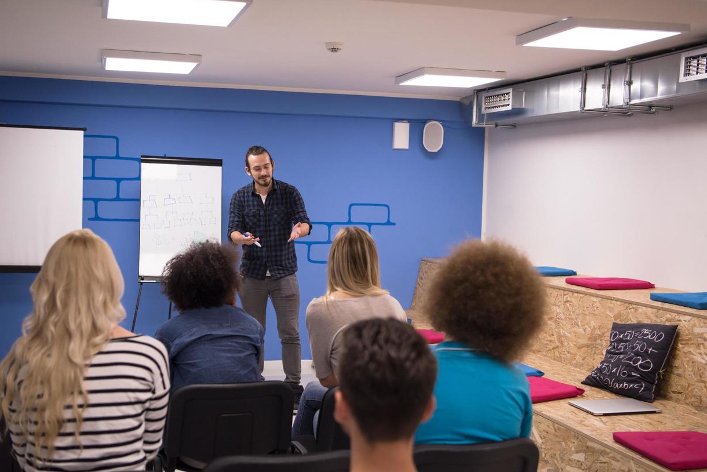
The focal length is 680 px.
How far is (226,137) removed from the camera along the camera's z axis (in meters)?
5.76

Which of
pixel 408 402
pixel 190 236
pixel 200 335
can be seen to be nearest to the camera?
pixel 408 402

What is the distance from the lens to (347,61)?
4.71m

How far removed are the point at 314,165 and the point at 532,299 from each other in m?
4.31

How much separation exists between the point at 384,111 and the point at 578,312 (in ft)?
8.80

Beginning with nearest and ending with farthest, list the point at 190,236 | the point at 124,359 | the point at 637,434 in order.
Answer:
the point at 124,359 → the point at 637,434 → the point at 190,236

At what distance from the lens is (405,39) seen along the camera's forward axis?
4049 mm

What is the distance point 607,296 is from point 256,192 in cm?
242

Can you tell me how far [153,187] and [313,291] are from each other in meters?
1.66

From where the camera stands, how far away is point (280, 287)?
473cm

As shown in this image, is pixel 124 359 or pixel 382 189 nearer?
pixel 124 359

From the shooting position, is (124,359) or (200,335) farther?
(200,335)

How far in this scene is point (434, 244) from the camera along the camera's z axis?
6399mm

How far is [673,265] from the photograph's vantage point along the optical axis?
4420 mm

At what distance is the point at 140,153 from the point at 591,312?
3649 millimetres

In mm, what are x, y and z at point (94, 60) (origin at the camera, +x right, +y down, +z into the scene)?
(-1793, -1219, 4699)

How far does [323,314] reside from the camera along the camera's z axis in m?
2.63

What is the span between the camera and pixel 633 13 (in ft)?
9.20

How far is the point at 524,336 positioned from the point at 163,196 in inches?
163

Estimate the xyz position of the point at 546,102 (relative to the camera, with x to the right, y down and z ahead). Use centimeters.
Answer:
(141, -97, 510)

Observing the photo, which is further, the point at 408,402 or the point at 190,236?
the point at 190,236

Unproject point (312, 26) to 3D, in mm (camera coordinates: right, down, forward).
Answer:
(-224, -1139, 3742)

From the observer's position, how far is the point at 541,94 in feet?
16.9
